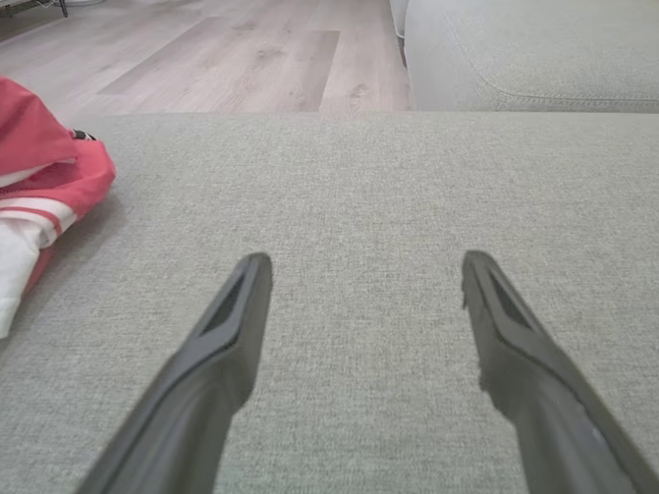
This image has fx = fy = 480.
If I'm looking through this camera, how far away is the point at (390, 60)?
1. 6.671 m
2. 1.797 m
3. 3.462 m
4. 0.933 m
2
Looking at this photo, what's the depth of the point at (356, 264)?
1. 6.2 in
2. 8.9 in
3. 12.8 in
2
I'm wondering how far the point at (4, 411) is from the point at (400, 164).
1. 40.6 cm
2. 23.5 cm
2
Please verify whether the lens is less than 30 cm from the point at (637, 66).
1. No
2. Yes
1
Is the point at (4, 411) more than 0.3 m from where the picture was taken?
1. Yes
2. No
2
